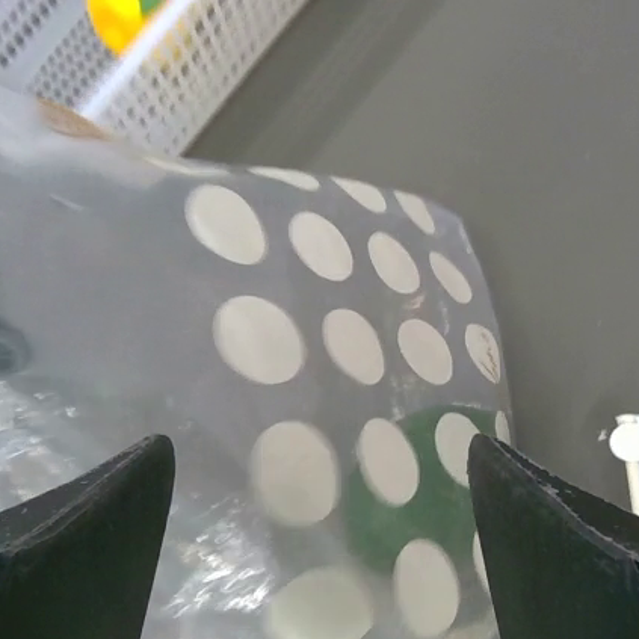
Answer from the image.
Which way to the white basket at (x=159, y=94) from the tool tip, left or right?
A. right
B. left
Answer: B. left
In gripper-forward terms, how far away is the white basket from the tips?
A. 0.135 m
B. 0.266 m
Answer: B. 0.266 m
